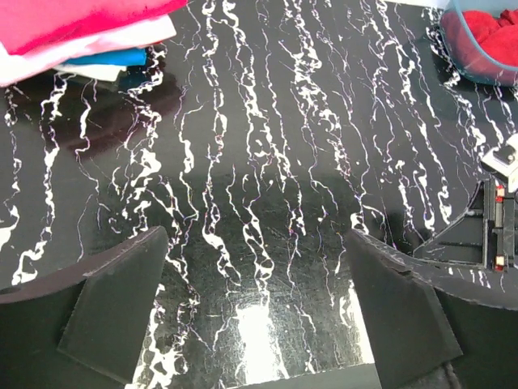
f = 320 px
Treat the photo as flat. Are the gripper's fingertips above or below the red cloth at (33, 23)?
Below
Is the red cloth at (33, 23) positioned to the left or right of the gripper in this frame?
Left
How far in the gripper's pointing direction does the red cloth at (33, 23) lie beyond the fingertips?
262 mm
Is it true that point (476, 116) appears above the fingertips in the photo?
Yes
